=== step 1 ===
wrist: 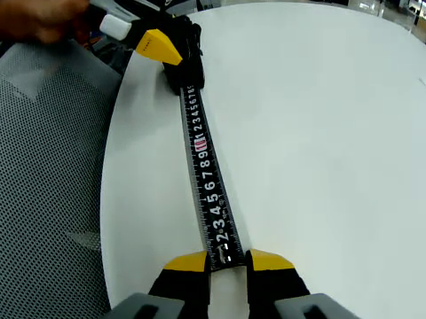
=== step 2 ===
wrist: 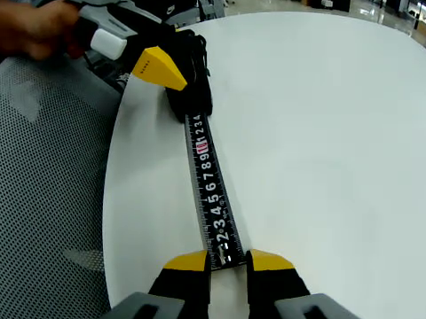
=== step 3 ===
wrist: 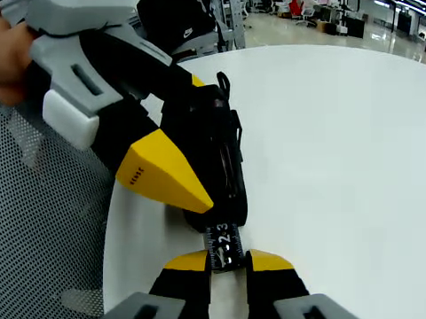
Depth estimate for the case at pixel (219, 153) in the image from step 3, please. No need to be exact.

10 centimetres

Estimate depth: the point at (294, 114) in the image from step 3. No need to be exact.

21 centimetres

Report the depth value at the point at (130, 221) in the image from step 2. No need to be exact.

16 centimetres

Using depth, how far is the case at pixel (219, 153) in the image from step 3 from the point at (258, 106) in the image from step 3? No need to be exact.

16 centimetres

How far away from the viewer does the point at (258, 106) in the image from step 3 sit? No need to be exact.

23 centimetres

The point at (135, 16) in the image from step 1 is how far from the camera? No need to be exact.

15 centimetres

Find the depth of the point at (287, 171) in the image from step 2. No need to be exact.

15 centimetres

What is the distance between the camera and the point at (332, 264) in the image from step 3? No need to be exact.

10 centimetres

